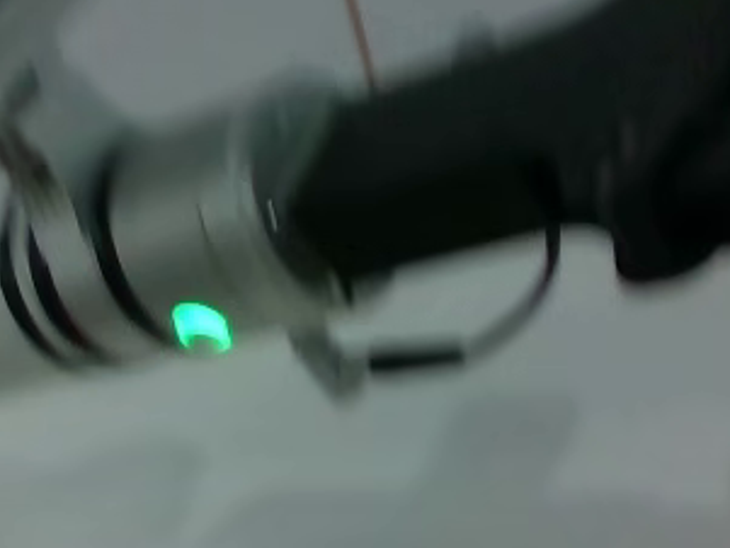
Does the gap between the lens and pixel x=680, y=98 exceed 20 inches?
No.
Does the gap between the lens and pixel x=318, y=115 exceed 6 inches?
Yes.
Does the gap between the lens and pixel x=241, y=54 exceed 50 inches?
No.
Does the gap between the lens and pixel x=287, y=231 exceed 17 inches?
No.
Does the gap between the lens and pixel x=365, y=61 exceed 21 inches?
Yes.
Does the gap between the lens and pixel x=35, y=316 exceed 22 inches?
No.
